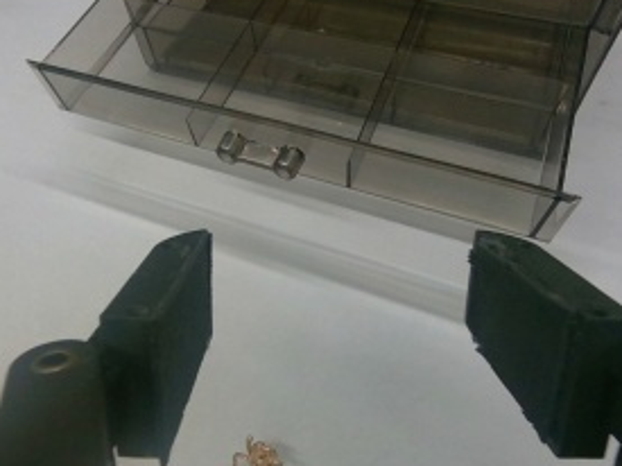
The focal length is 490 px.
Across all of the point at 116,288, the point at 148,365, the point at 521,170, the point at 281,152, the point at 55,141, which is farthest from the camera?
the point at 55,141

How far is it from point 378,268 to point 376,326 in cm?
2.8

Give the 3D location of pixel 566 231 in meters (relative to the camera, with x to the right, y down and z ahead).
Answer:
(0.116, -0.001, 0.226)

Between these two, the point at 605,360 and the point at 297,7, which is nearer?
the point at 605,360

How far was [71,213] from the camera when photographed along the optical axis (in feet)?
0.785

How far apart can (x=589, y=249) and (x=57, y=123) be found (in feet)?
0.928

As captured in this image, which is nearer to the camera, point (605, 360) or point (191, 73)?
point (605, 360)

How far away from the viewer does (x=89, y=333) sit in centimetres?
20.3

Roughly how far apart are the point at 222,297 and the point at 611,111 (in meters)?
0.227

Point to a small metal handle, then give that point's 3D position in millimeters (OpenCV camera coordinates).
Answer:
(261,157), at (-20, -30, 196)

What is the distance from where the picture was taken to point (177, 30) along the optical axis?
256 millimetres

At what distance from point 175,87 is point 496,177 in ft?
0.652

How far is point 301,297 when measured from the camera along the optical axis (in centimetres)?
21.1

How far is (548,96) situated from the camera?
210 mm

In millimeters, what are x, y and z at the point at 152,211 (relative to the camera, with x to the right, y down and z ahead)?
(-78, -11, 239)

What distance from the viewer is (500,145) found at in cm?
24.8

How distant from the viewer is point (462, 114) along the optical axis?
0.765ft

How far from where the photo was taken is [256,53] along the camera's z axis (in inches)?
9.71
